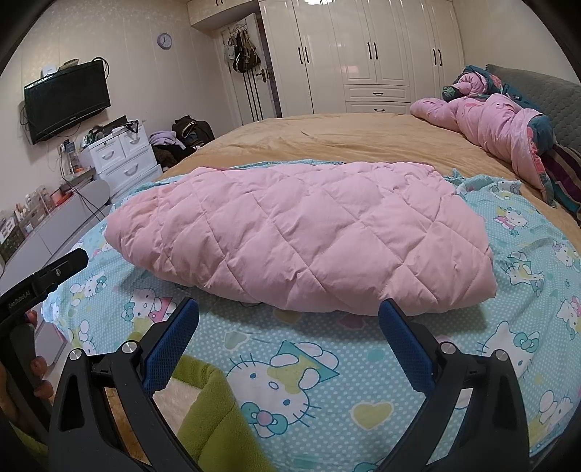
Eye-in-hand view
3D distance between the spot at pixel 476,252 and the spot at pixel 319,224 - 174mm.
farthest of the spot at pixel 195,116 and the spot at pixel 271,53 - The spot at pixel 195,116.
depth diff the spot at pixel 177,188 - the spot at pixel 476,252 - 198mm.
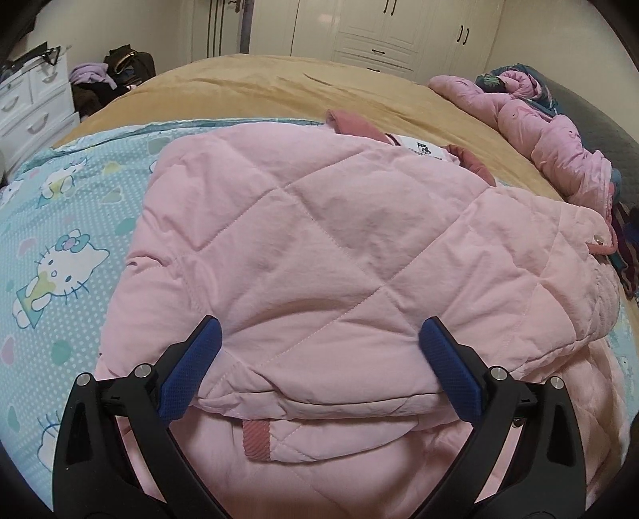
3D distance between the spot at pixel 404,62 and the spot at pixel 335,291 - 2595mm.
farthest of the spot at pixel 376,70 and the spot at pixel 335,291 - The spot at pixel 376,70.
depth diff the spot at pixel 404,62 - the spot at pixel 461,134 - 1172mm.
